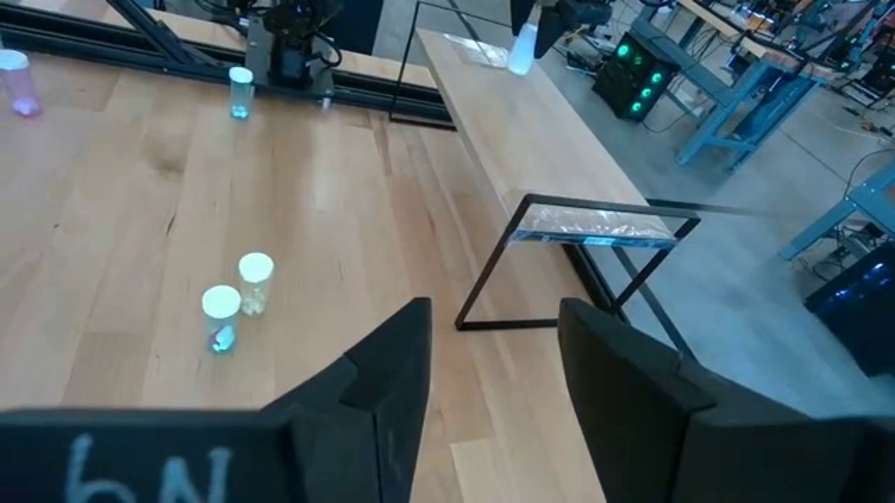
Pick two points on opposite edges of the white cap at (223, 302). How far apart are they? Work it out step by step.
True size ≈ 2.7 cm
Opposite edges: (202, 302), (239, 302)
Size in pixels = 239 - 202 = 37 px
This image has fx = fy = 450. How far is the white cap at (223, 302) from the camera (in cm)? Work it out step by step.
Distance from the camera = focal length * true size / size in pixels = 450 * 2.7 / 37 = 32.8 cm
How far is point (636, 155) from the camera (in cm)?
309.2
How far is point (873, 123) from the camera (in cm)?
462.0
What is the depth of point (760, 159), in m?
3.855
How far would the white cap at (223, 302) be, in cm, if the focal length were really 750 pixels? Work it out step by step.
Distance from the camera = focal length * true size / size in pixels = 750 * 2.7 / 37 = 54.7 cm
